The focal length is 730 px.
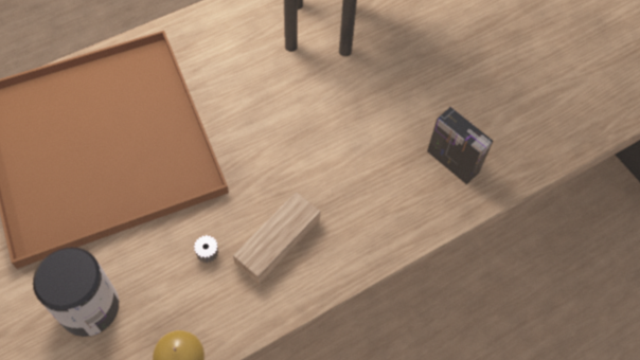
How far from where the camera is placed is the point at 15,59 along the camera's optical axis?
2.231m

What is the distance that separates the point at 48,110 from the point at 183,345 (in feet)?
1.387

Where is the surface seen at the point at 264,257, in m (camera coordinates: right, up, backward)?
(-0.070, -0.097, -0.927)

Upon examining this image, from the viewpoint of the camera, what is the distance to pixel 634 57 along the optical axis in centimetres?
112.8

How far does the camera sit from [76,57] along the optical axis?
1.074 metres

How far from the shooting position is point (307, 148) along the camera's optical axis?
103.5cm

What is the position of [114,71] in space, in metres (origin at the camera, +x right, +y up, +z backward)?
(-0.304, 0.161, -1.085)

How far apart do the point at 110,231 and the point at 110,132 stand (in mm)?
156

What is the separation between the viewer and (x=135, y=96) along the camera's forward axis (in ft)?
3.494

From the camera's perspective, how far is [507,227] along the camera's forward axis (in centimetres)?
201.2

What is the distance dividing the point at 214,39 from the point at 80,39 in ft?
4.301

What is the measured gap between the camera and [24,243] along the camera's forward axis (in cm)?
95.5

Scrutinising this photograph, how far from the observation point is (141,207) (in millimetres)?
983

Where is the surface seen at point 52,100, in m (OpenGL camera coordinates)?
(-0.386, 0.116, -1.059)

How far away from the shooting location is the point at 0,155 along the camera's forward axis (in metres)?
1.014
